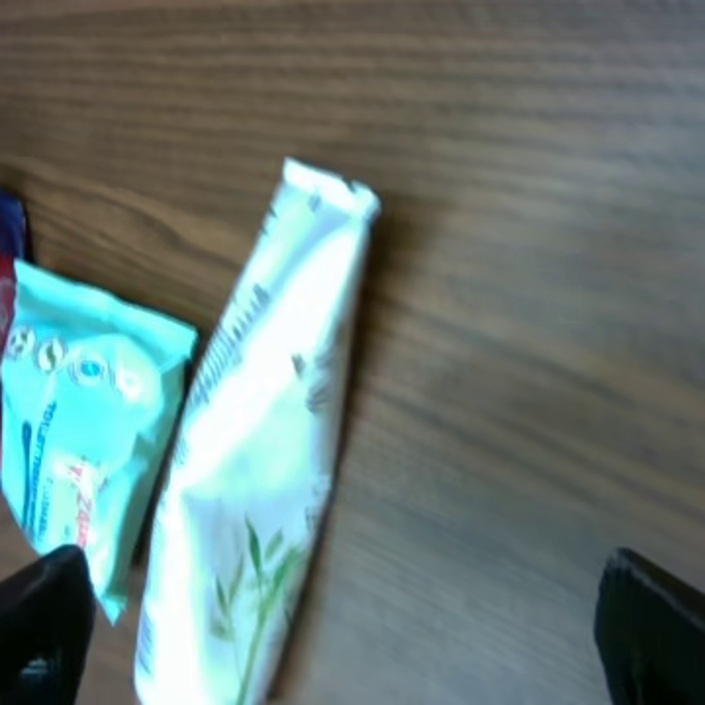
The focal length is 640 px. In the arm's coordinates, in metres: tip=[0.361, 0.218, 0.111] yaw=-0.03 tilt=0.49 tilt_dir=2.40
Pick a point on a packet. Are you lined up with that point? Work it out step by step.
Packet: at (243, 498)
Spot straight below the gripper: (481, 420)
Offset right in the picture: about -0.068 m
Offset up in the picture: about -0.025 m
Picture right, in the arm's axes = (cos(yaw), sin(yaw)) = (cos(-0.03), sin(-0.03)) = (1.000, -0.030)
Picture up, in the arm's axes = (-sin(yaw), cos(yaw)) = (0.030, 1.000)
Move = offset right * picture right + offset up * picture up = -0.068 * (1.000, -0.030) + (-0.025) * (0.030, 1.000) = (-0.069, -0.023) m
Goal = tip + move = (0.361, 0.218) + (-0.069, -0.023) = (0.292, 0.195) m
Distance to move = sqrt((-0.069)^2 + (-0.023)^2) = 0.073 m
Lined up (within 0.02 m)? 0.073 >= 0.02, so no
